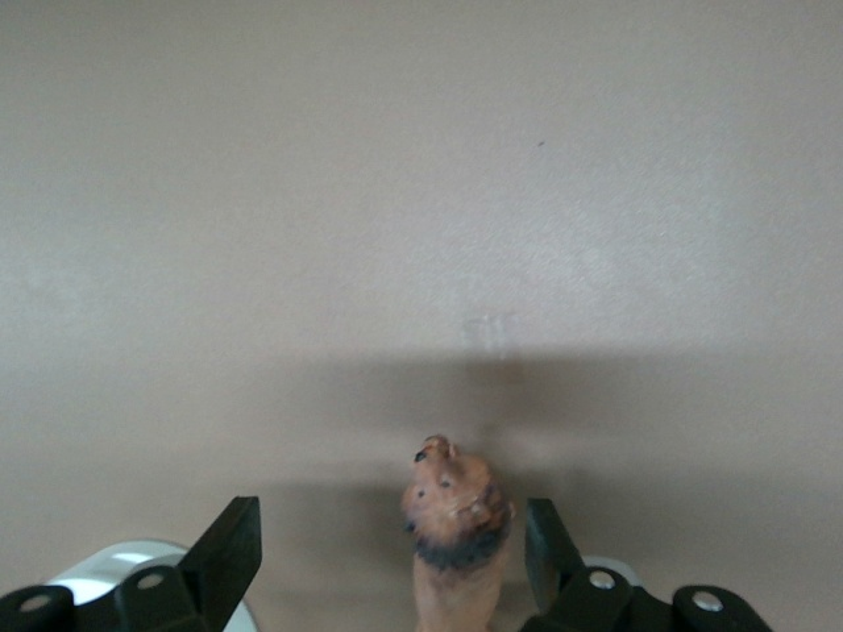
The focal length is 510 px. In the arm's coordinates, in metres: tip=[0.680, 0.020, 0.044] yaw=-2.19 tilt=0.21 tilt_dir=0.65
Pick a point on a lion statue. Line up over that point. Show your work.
Lion statue: at (455, 527)
Going straight down, the gripper lands at: (428, 461)
Offset right in the picture ≈ 0.022 m
Offset up in the picture ≈ 0.001 m
Picture right, in the arm's axes = (cos(yaw), sin(yaw)) = (cos(-2.19), sin(-2.19)) = (-0.580, -0.814)
Picture up, in the arm's axes = (-sin(yaw), cos(yaw)) = (0.814, -0.580)
Move = offset right * picture right + offset up * picture up = 0.022 * (-0.580, -0.814) + 0.001 * (0.814, -0.580) = (-0.012, -0.018) m
Goal = tip + move = (0.680, 0.020) + (-0.012, -0.018) = (0.668, 0.002) m
Length of the move = sqrt((-0.012)^2 + (-0.018)^2) = 0.022 m
Lined up before moving (within 0.02 m)? 0.022 >= 0.02, so no
